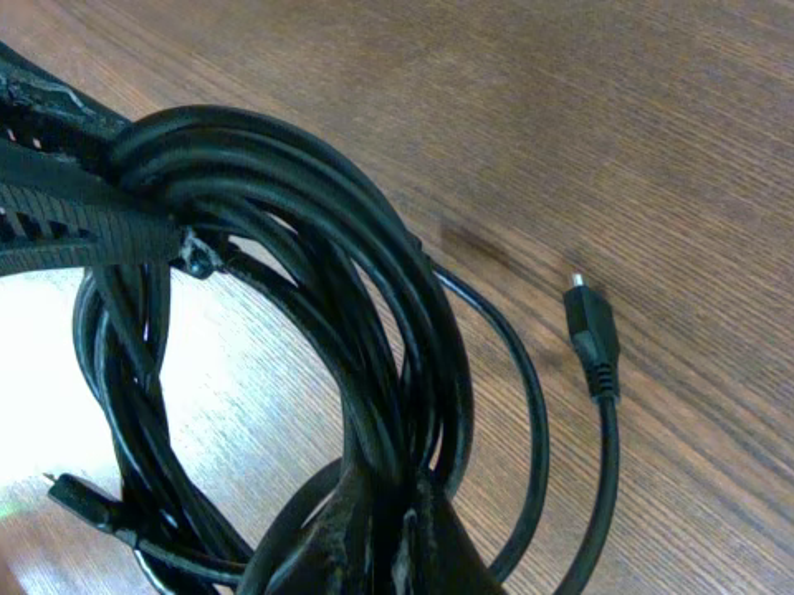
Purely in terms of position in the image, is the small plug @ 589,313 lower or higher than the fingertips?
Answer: Higher
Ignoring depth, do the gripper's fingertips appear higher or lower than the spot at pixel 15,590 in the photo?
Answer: Higher
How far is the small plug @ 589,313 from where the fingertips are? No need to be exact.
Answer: About 5 in
